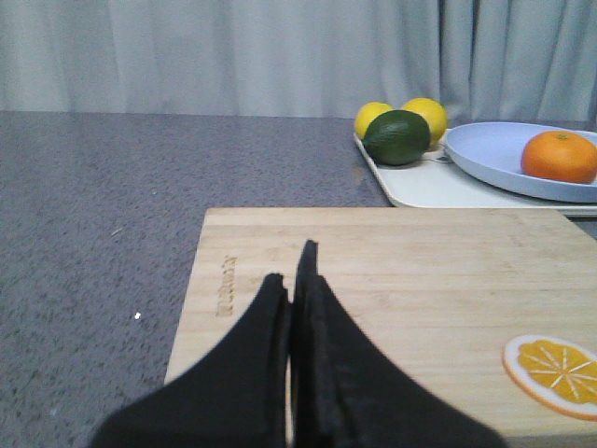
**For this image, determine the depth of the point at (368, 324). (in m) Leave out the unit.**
0.279

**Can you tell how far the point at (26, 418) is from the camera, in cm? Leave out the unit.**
22.9

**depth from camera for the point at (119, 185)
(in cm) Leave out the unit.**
49.8

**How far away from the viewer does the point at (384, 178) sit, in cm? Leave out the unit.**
53.3

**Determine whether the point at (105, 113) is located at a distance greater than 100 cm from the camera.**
no

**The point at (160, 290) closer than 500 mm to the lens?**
yes

